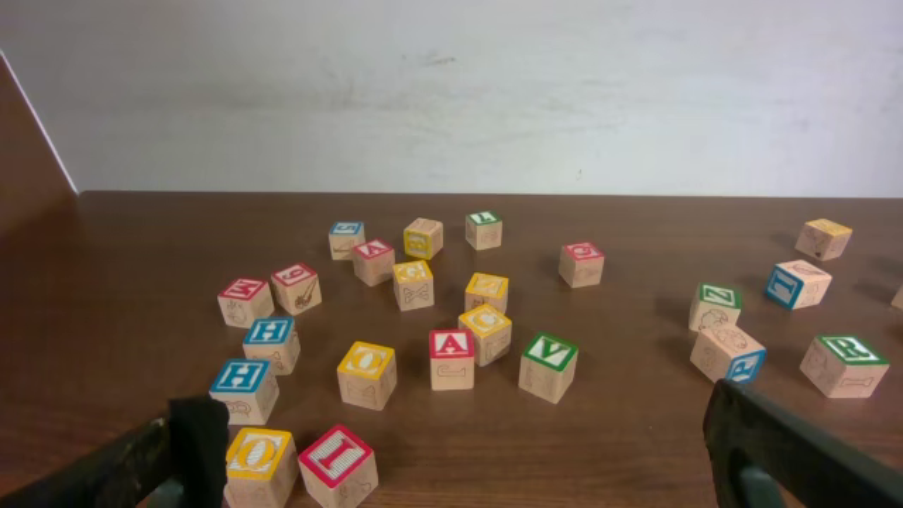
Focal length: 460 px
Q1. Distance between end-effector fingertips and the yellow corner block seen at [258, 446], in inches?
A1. 7.8 in.

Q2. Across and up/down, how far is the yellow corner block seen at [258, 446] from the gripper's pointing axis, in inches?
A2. Left 4.1 in; down 5.2 in.

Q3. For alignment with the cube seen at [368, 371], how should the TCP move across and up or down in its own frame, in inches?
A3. Left 2.1 in; down 5.0 in.

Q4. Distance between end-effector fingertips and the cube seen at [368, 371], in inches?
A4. 8.4 in.

